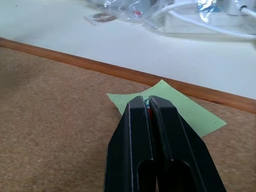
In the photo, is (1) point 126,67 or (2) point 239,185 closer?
(2) point 239,185

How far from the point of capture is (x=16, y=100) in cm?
19.5

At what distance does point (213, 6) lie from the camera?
29.3 centimetres

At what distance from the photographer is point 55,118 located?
17.6 cm

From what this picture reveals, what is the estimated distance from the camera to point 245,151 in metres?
0.150

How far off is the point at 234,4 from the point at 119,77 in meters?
0.212

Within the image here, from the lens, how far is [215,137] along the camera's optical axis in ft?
0.525

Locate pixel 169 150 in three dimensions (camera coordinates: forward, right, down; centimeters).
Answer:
(6.1, 1.3, 1.7)

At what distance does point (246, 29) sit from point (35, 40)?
324mm

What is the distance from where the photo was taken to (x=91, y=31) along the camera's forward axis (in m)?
0.338

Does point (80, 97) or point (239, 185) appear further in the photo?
point (80, 97)

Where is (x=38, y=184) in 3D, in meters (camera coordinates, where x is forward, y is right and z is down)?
(0.130, -0.060, 0.060)

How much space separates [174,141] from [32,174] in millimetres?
116

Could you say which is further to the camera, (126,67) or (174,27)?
(174,27)

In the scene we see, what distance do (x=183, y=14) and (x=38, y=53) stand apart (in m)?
0.222

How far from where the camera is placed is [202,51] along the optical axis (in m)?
0.276

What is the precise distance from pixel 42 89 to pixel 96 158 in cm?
10.8

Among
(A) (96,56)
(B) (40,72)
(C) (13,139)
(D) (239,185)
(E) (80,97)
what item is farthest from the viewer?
(A) (96,56)

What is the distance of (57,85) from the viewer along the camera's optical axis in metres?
0.215

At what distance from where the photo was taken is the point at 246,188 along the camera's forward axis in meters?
0.129

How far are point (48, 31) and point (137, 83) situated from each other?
0.217m

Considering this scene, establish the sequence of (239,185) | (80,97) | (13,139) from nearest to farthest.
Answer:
(239,185), (13,139), (80,97)

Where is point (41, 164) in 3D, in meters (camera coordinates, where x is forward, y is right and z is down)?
(0.141, -0.063, 0.050)
